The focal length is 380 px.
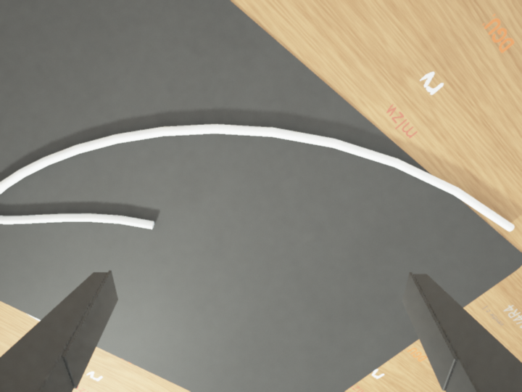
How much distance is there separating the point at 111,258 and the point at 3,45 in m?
0.149

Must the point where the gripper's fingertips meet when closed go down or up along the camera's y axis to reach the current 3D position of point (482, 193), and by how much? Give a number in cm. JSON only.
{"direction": "up", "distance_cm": 3.2}

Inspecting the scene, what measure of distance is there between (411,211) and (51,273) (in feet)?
0.870

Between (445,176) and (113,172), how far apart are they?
0.704ft

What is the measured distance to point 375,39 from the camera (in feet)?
0.672

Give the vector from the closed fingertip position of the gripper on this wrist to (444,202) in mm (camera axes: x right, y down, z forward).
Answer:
(123, -27, 123)

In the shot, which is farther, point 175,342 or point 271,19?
point 175,342

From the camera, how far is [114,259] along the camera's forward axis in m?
0.276

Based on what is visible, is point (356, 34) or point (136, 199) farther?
point (136, 199)

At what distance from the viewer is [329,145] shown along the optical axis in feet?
0.748

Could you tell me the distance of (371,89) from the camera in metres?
0.218

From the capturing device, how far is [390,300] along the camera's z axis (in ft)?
0.963

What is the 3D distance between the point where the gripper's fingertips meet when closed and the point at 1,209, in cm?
21.9

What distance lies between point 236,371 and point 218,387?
1.11 inches

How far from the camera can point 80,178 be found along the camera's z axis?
24.5 centimetres

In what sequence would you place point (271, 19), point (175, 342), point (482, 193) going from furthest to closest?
1. point (175, 342)
2. point (482, 193)
3. point (271, 19)

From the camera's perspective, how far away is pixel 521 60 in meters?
0.209

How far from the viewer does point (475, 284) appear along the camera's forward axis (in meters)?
0.285

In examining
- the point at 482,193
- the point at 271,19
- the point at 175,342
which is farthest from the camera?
the point at 175,342

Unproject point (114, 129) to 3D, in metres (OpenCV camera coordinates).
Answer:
(-0.089, -0.040, 0.229)

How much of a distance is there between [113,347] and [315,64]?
10.94 inches

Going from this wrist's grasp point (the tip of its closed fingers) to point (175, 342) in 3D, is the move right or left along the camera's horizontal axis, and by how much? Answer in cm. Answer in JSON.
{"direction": "left", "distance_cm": 7.2}

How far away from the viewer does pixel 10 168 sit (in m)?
0.242

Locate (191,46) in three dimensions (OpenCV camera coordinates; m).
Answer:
(-0.038, -0.082, 0.207)

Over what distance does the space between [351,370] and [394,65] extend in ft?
0.842

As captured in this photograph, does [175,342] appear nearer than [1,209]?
No

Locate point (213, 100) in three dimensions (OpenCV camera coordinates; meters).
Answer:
(-0.028, -0.056, 0.220)
